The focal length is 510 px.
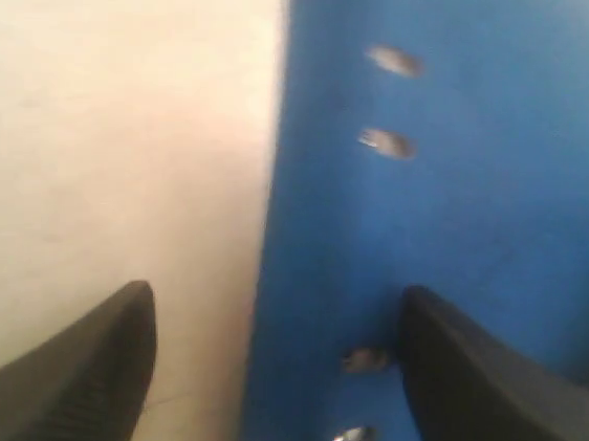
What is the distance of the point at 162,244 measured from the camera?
5.89 inches

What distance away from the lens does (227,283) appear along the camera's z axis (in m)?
0.161

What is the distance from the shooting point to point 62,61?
14.4 centimetres

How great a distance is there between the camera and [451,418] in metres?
0.087

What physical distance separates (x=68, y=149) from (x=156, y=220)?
0.100ft

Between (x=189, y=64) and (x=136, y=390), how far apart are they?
4.48 inches

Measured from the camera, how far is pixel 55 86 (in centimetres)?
14.0

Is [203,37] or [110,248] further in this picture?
[203,37]

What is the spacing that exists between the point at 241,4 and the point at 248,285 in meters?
0.111

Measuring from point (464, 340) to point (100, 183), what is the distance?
0.102 m

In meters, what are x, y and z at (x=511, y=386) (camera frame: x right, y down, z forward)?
(0.030, 0.023, 0.073)

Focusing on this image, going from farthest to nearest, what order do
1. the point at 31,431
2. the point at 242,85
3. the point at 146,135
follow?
the point at 242,85 > the point at 146,135 > the point at 31,431

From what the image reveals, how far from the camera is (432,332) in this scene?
95 millimetres

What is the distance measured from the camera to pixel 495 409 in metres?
0.069

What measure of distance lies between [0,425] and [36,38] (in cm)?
11.3

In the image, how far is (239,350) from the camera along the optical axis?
0.158 m

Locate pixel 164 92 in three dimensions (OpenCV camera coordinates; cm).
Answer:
(-4.2, -4.1, 16.5)

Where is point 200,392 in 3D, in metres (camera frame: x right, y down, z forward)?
(-0.026, 0.048, 0.146)

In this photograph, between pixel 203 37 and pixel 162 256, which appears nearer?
pixel 162 256

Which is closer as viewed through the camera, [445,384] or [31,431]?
[31,431]

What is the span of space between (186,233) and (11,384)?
83 mm

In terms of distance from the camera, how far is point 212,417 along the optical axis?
0.146 m

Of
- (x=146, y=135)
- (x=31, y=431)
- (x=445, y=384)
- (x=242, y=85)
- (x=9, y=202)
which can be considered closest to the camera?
(x=31, y=431)
